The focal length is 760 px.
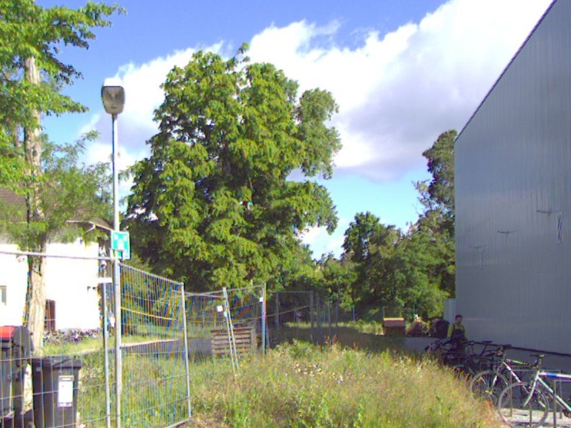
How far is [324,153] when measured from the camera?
67708 mm

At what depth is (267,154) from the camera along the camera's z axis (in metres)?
47.3

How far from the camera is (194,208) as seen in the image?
47141 millimetres

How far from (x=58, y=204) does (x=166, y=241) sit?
28.5m

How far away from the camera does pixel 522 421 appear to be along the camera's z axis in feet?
38.5

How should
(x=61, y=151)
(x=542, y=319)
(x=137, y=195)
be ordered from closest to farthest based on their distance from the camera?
(x=61, y=151) < (x=542, y=319) < (x=137, y=195)

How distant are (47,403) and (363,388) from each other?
4.22 meters

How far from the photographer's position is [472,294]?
51.6 meters

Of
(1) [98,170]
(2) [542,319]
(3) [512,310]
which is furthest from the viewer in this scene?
(3) [512,310]

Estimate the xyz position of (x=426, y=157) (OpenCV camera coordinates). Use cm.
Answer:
(1295, -504, 7757)

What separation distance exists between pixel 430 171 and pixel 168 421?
227 feet

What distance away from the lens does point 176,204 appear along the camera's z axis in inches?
1858

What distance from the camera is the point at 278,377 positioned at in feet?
37.0

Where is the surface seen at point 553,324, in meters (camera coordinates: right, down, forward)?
(10.91, 4.56, 34.00)

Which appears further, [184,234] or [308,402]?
[184,234]

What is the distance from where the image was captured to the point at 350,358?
41.9 feet

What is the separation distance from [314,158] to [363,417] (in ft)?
176

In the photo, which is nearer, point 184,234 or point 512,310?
point 512,310

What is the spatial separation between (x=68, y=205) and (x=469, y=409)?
42.1 feet

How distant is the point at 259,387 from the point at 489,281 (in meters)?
37.7

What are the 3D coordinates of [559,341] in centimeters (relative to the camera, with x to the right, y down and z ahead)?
(1088, 507, 3303)

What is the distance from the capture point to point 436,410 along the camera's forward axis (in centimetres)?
1016

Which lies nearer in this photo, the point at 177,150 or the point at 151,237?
the point at 177,150
